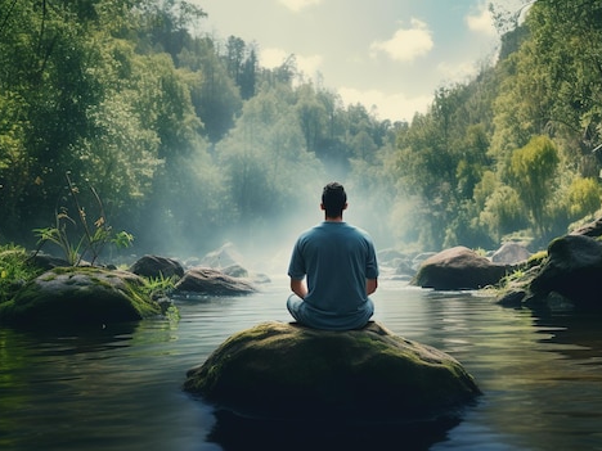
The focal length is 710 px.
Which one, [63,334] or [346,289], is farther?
[63,334]

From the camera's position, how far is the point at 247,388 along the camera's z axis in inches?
235

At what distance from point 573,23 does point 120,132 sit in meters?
22.2

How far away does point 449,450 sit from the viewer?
445cm

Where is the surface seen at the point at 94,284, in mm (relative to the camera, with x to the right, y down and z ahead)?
(-4121, 1184, 14339)

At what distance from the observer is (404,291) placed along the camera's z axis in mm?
25170

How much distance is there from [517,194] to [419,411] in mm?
39060

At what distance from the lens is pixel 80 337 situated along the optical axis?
453 inches

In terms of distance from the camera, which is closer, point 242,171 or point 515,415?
point 515,415

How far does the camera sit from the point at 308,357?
591cm

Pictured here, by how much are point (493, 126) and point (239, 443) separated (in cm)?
6510

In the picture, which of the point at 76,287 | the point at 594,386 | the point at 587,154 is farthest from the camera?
the point at 587,154

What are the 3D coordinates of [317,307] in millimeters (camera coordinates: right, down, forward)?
(142, 721, 6173)

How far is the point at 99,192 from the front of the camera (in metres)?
37.7

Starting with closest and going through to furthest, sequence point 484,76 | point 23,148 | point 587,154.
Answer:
1. point 23,148
2. point 587,154
3. point 484,76

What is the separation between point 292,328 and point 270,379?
639 mm

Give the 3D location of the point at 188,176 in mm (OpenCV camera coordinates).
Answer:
(-10119, -4406, 64197)

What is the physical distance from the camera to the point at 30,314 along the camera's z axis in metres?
13.8

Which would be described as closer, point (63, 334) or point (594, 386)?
point (594, 386)

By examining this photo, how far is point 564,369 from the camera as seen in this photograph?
7228 mm

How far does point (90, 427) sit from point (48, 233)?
499 inches

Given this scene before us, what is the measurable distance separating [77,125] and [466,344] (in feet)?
93.0

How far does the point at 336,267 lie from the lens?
5.98 meters
